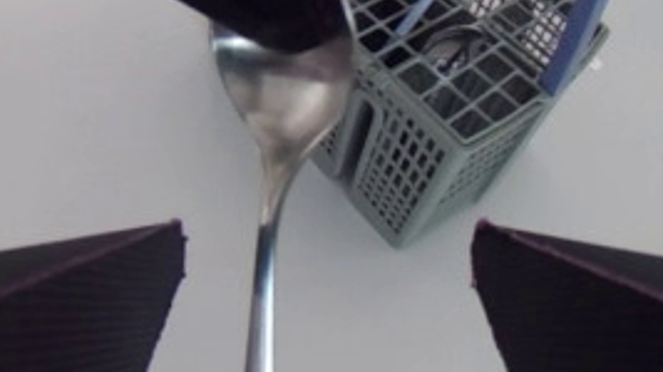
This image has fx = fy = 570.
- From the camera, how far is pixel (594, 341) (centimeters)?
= 6.7
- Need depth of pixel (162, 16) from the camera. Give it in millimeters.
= 414
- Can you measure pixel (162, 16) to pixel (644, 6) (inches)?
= 19.2
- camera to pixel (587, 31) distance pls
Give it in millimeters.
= 231
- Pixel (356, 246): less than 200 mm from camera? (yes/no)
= no
